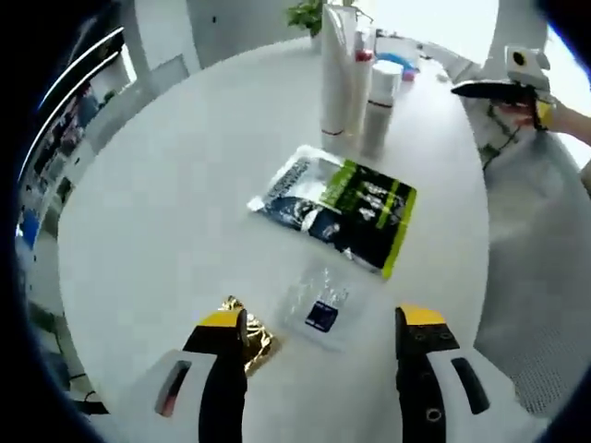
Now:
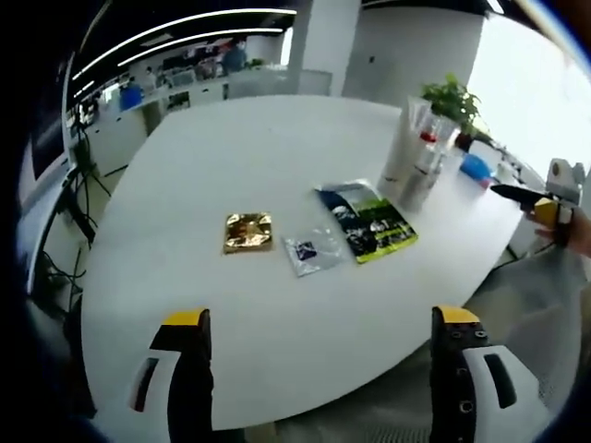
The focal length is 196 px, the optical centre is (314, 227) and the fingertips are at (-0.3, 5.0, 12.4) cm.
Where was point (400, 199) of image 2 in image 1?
[363, 150]
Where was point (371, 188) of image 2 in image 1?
[319, 155]
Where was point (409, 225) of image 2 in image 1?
[395, 180]
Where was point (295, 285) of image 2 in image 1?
[337, 371]
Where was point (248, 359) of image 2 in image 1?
out of view
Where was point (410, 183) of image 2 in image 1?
[370, 124]
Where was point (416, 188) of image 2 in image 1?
[383, 128]
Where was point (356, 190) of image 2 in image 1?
[306, 172]
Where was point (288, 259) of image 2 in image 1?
[311, 344]
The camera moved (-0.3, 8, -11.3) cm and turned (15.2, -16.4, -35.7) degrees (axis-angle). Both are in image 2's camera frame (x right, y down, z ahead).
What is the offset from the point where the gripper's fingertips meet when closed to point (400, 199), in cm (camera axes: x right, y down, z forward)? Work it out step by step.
In image 1: (363, 150)
Lens distortion: small
Without the rotation = (363, 150) rotated by (-15.2, 16.4, 35.7) degrees = (447, 260)
Parallax in y = 260 − 199 = 61 px
Pixels from centre = 260 − 227 = 33 px
Depth = (focal length × move down − pixels from centre × move ahead) ÷ parallax = (196 × 8 − 33 × (-11.3)) ÷ 61 = (1568 − (-372.9)) ÷ 61 = 1940.9 ÷ 61 = 31.8 cm
Right of the camera ≈ 15.0 cm
Down from the camera ≈ -4.8 cm
Offset = (right, down, depth) − fingertips = (15.0, -4.8, 31.8) − (-0.3, 5.0, 12.4) = (15.3, -9.8, 19.4) cm
Would closing now pinch that exact spot? no
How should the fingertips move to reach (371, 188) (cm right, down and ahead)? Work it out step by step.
In image 1: (319, 155)
Lens distortion: small
Without the rotation = (319, 155) rotated by (-15.2, 16.4, 35.7) degrees = (399, 238)
Parallax in y = 238 − 188 = 50 px
Pixels from centre = 238 − 227 = 11 px
Depth = (focal length × move down − pixels from centre × move ahead) ÷ parallax = (196 × 8 − 11 × (-11.3)) ÷ 50 = (1568 − (-124.3)) ÷ 50 = 1692.3 ÷ 50 = 33.8 cm
Right of the camera ≈ 10.3 cm
Down from the camera ≈ -6.9 cm
Offset = (right, down, depth) − fingertips = (10.3, -6.9, 33.8) − (-0.3, 5.0, 12.4) = (10.6, -11.9, 21.4) cm
Would closing now pinch that exact spot? no
